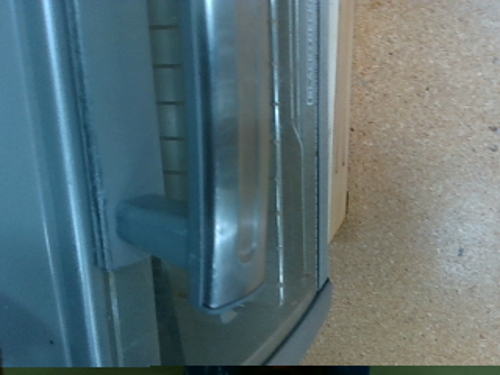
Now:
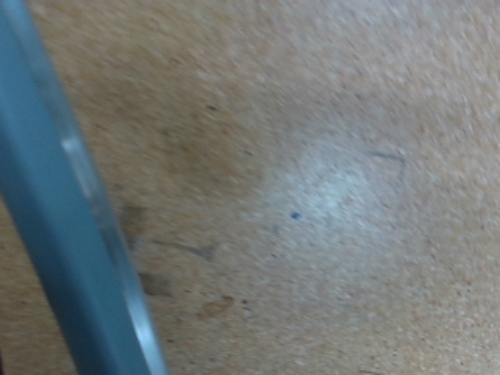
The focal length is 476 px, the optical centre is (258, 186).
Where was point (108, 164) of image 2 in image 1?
out of view
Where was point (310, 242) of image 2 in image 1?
out of view
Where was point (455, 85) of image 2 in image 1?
out of view
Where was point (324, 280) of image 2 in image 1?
out of view
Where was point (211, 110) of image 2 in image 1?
out of view
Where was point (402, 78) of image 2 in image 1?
out of view
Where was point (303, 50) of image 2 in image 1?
out of view
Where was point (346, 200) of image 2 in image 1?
out of view
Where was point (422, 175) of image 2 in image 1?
out of view
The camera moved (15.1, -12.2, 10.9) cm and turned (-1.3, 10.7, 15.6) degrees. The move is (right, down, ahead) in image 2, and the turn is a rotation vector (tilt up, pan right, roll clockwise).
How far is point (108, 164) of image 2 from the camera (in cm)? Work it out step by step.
Same point in image 1: out of view, so can't triangulate
Depth by eye ≈ 20.9 cm
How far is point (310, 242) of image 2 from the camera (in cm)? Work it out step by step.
Same point in image 1: out of view, so can't triangulate
Depth by eye ≈ 21.2 cm
